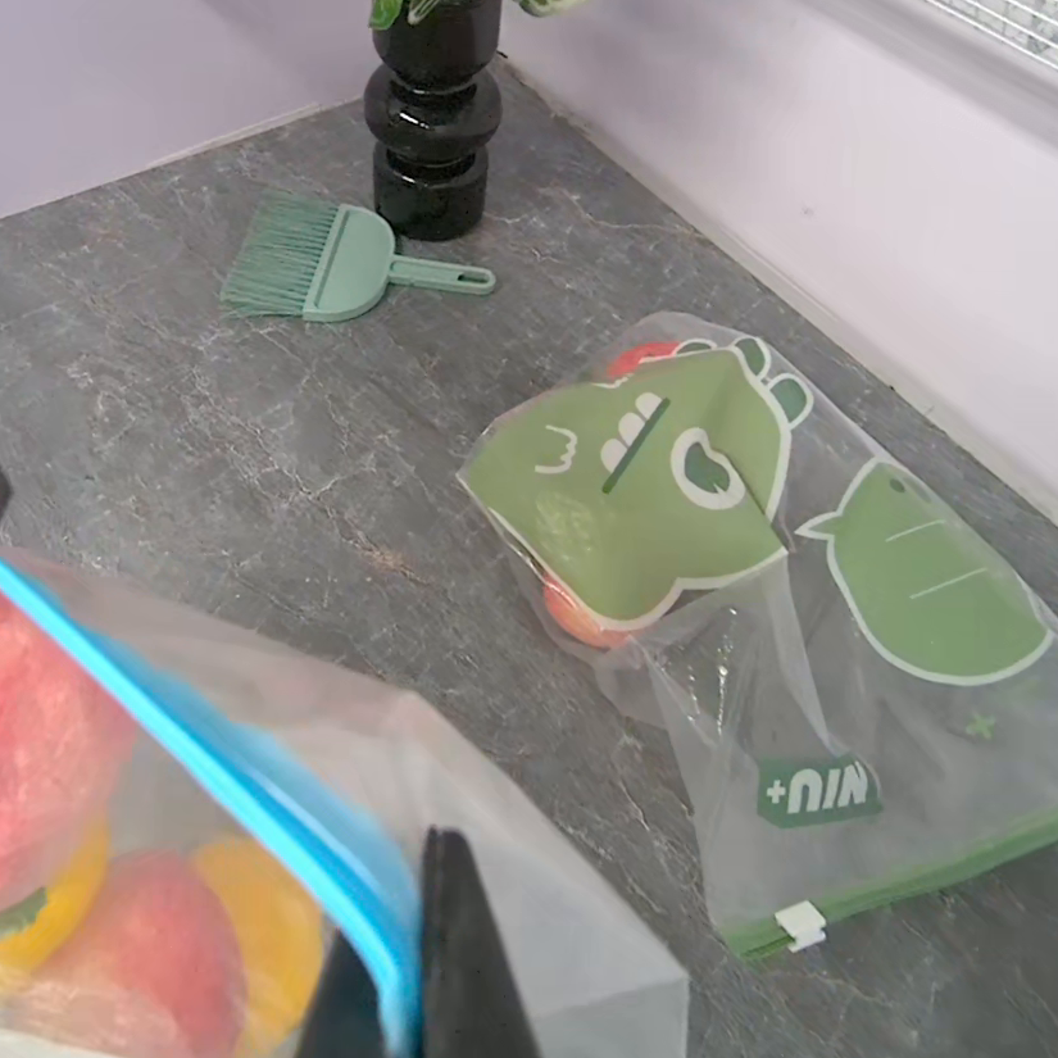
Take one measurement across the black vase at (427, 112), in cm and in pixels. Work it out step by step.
Physical size ≈ 9.9 cm
Edges: (364, 112), (500, 113)
Size in the image = sqrt((500 - 364)^2 + (113 - 112)^2) = 136 px
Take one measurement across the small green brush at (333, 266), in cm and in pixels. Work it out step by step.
Physical size ≈ 17.9 cm
Edges: (242, 249), (473, 294)
Size in the image = sqrt((473 - 242)^2 + (294 - 249)^2) = 235 px
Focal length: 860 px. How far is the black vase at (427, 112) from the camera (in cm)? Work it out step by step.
Depth = focal length * physical size / size in the image = 860 * 9.9 / 136 = 62.6 cm
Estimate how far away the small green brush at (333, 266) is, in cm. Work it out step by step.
Depth = focal length * physical size / size in the image = 860 * 17.9 / 235 = 65.5 cm
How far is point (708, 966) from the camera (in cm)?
37.7
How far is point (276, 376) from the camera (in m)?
0.588
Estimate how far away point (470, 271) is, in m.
0.654
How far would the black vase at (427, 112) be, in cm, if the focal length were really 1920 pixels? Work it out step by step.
Depth = focal length * physical size / size in the image = 1920 * 9.9 / 136 = 139.8 cm
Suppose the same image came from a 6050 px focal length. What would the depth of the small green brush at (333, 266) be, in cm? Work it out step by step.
Depth = focal length * physical size / size in the image = 6050 * 17.9 / 235 = 460.8 cm
